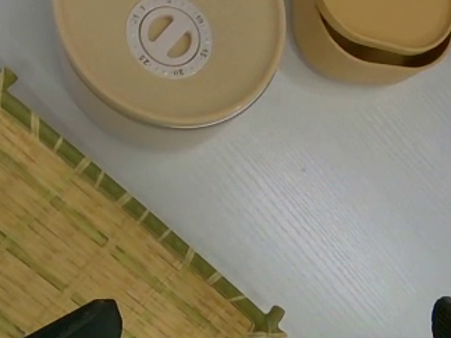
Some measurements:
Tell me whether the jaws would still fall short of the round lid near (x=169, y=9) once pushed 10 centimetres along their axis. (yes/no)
Yes.
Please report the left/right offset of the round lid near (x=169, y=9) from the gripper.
5.2 centimetres left.
